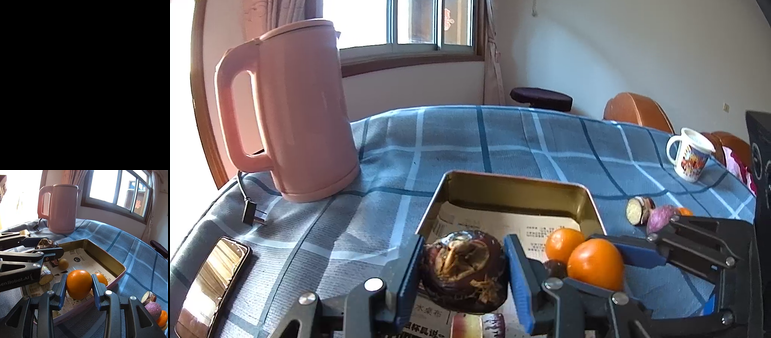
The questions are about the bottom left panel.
Let's figure out how wide the small yellowish round fruit seen at (63, 264) is. Give it in millimetres. Digits only. 27
Which is nearer to the camera, would you say: the small yellowish round fruit seen at (63, 264) or the orange seen at (79, 284)? orange
Between the small yellowish round fruit seen at (63, 264) and the orange seen at (79, 284), what's the distance (millimetres)? Digits only. 105
